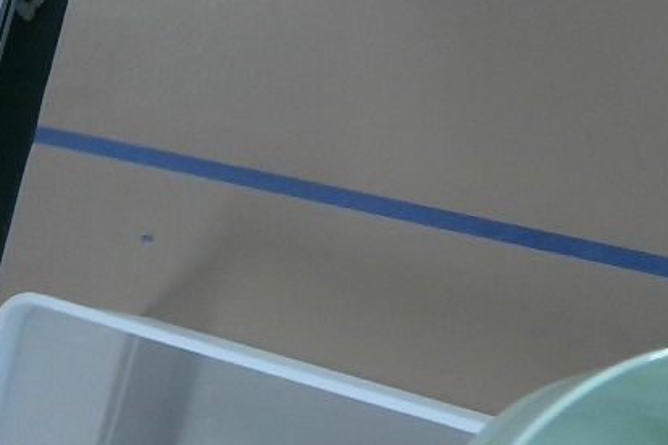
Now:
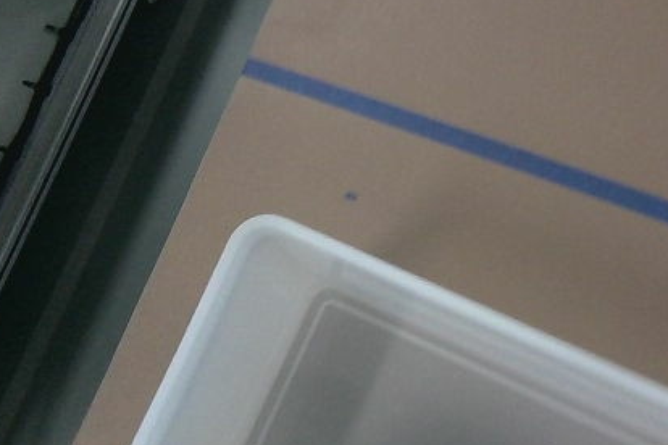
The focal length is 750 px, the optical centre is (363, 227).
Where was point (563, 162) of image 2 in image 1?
[323, 182]
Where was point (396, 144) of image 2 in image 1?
[179, 186]
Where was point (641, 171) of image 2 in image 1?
[388, 182]
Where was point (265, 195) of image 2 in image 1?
[71, 249]
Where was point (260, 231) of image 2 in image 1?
[23, 307]
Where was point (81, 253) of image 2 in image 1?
hidden
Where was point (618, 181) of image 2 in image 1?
[370, 193]
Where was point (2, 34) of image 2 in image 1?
out of view
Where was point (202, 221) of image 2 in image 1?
[19, 281]
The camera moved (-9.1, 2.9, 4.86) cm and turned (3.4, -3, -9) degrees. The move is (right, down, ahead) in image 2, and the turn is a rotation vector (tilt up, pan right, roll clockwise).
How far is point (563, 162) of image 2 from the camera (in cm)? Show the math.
Match in image 1: (323, 182)
Lens distortion: small
Corrected for the turn = (323, 182) rotated by (-3.4, 3, 9) degrees = (366, 224)
Disparity in x = 366 − 563 = -197 px
Pixels from centre = 366 − 363 = 3 px
Depth = (focal length × move right − pixels from centre × move ahead) ÷ disparity = (750 × (-9.1) − 3 × 4.86) ÷ (-197) = (-6825 − 14.58) ÷ (-197) = -6839.58 ÷ (-197) = 34.7 cm
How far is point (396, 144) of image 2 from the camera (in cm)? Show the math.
Match in image 1: (179, 186)
Lens distortion: small
Corrected for the turn = (179, 186) rotated by (-3.4, 3, 9) degrees = (225, 206)
Disparity in x = 225 − 396 = -171 px
Pixels from centre = 225 − 363 = -138 px
Depth = (focal length × move right − pixels from centre × move ahead) ÷ disparity = (750 × (-9.1) − (-138) × 4.86) ÷ (-171) = (-6825 − (-670.68)) ÷ (-171) = -6154.32 ÷ (-171) = 36.0 cm
